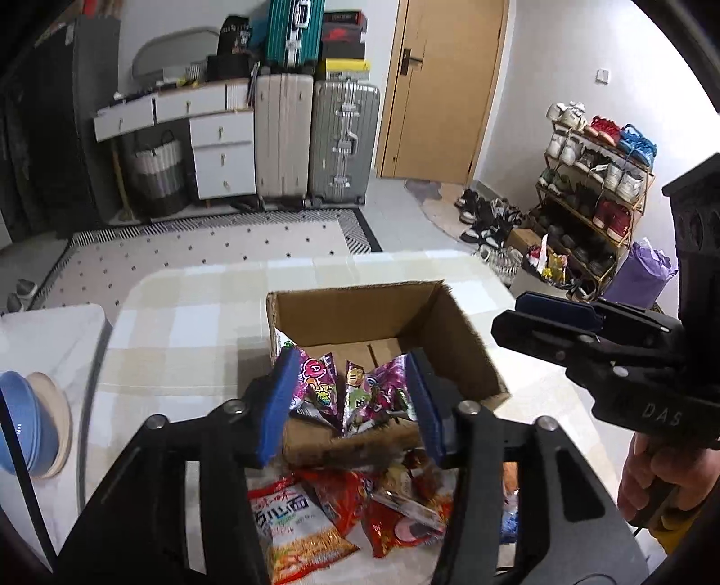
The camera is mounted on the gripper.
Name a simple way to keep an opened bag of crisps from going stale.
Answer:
seal it with a clip
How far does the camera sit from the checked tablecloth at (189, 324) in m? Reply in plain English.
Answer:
In camera coordinates, the checked tablecloth at (189, 324) has a depth of 0.37 meters.
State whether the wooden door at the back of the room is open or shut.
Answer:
The wooden door is shut.
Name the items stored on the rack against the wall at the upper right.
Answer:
pairs of shoes
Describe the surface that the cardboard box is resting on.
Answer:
a table with a pale checked cloth
